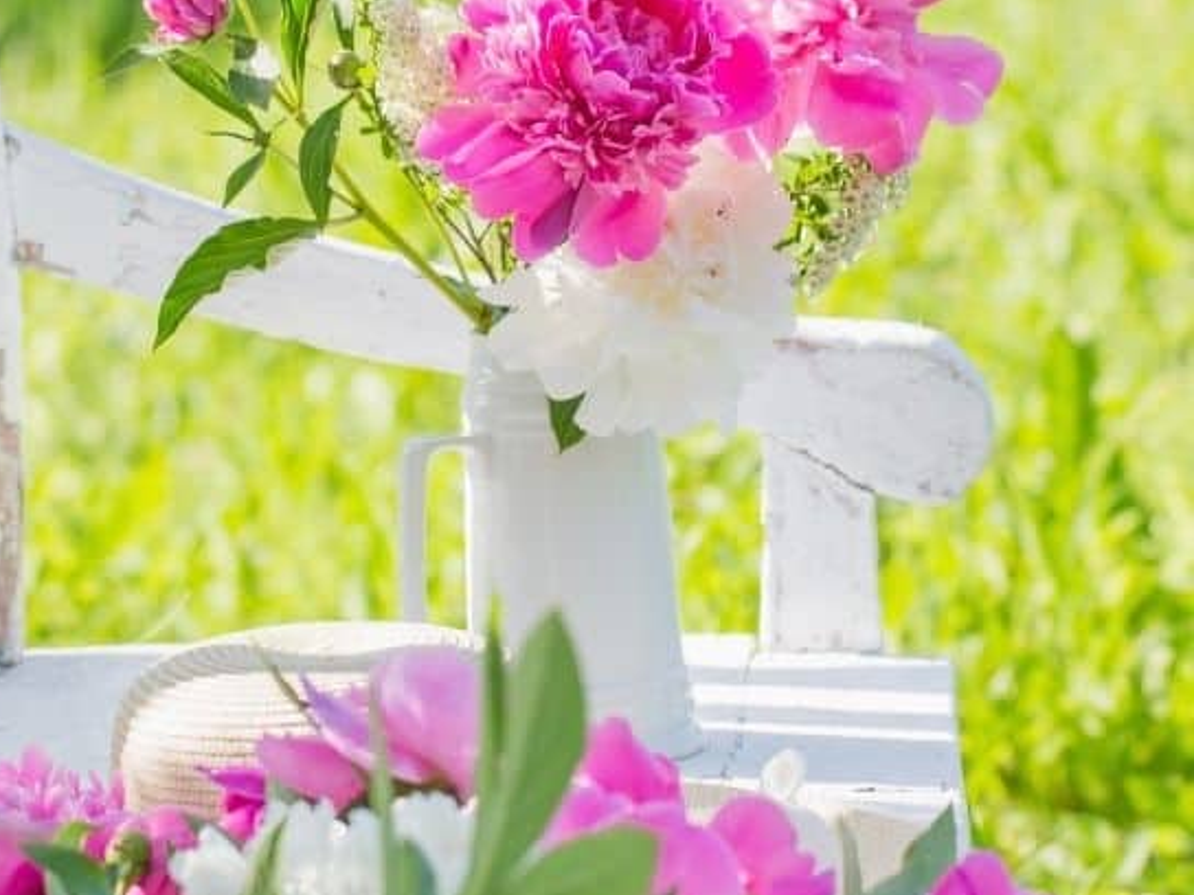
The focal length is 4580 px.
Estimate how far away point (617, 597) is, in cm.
225.8
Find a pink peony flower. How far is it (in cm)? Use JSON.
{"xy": [591, 93], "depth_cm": 200.8}
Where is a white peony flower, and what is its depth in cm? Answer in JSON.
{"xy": [661, 310], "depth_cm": 210.4}
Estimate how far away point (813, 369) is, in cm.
243.0
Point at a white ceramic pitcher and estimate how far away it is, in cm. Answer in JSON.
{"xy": [565, 547], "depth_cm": 224.7}
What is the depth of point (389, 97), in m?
2.100
